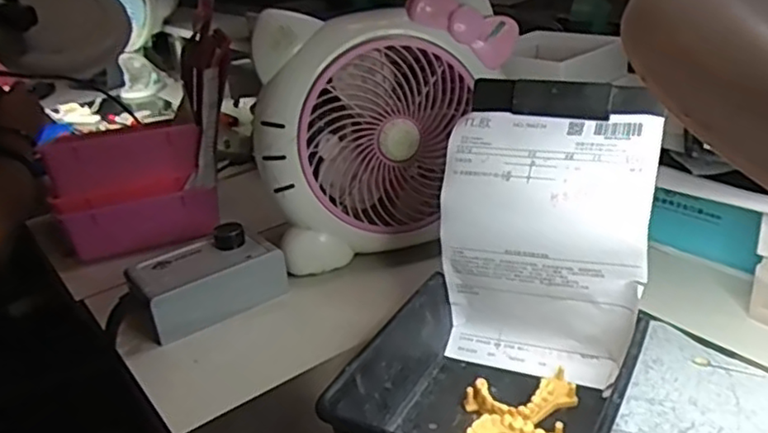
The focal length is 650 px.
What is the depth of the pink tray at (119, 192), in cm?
70.7
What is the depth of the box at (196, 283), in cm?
61.9
